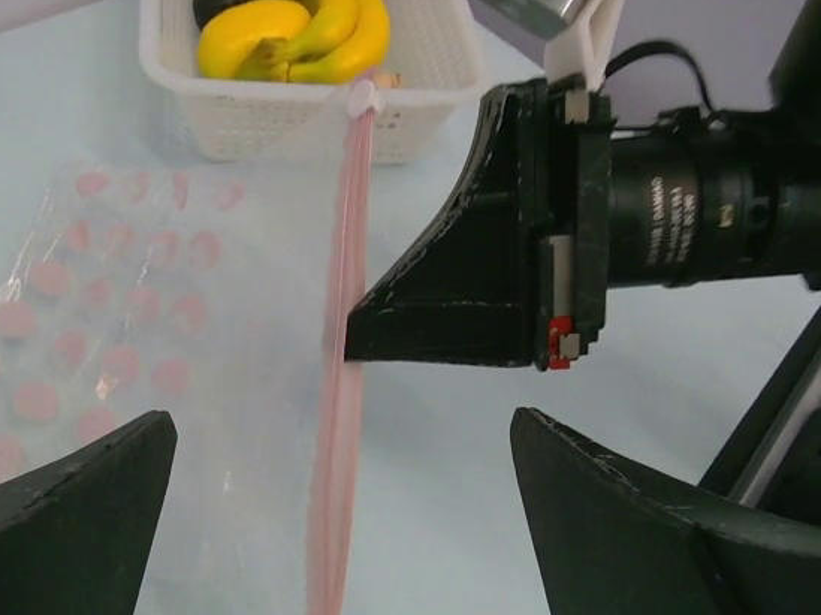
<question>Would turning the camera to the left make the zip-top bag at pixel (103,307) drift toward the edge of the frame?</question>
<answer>no</answer>
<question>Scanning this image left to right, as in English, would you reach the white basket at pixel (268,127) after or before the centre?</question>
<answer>before</answer>
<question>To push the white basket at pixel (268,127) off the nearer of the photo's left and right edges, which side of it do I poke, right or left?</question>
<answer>right</answer>
